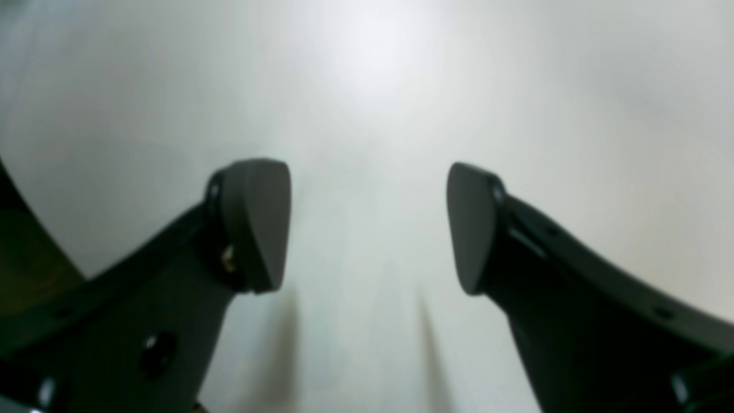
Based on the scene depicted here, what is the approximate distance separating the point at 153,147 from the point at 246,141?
5.1 cm

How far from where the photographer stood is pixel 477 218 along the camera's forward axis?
0.08m

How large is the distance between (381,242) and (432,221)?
0.102ft

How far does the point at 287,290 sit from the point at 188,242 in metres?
0.10

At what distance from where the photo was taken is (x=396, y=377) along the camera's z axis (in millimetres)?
166

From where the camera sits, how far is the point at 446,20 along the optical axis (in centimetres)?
18.6

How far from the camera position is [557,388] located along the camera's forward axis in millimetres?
66

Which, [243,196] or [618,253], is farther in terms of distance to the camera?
[618,253]

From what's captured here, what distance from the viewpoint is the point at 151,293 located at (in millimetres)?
60

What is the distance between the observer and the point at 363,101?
180mm

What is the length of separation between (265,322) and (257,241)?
107 mm

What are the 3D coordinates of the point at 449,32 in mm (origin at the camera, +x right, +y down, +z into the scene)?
(49, -103, 186)

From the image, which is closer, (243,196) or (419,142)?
(243,196)

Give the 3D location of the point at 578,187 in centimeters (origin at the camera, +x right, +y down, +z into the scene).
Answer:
(12.0, -1.1, 17.9)

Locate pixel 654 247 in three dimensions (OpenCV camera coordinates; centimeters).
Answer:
(16.3, 2.3, 17.6)

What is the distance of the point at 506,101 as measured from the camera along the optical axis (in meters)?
0.18

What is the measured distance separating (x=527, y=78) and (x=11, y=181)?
29.9 centimetres

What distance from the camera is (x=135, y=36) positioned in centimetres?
18.0

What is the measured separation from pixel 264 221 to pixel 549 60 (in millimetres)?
192

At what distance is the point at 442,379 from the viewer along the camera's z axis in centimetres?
16.7
